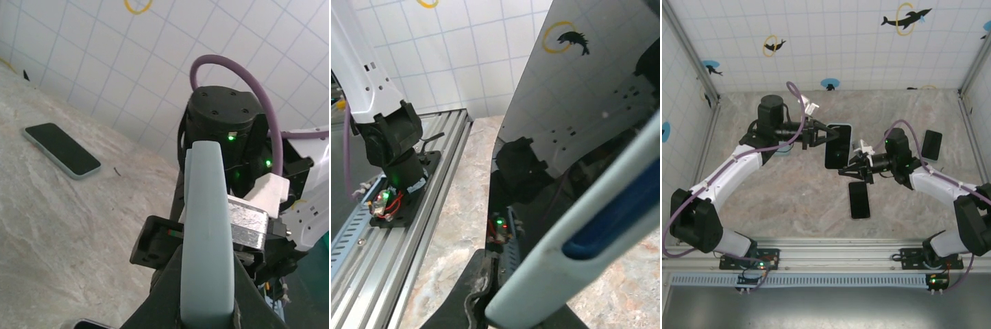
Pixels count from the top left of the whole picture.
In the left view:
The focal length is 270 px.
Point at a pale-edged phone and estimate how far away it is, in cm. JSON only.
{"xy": [62, 150], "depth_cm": 51.9}
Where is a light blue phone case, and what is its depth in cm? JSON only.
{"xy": [204, 226], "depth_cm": 6.8}
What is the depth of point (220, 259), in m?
0.063
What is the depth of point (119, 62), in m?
0.664
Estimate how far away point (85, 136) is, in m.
0.605
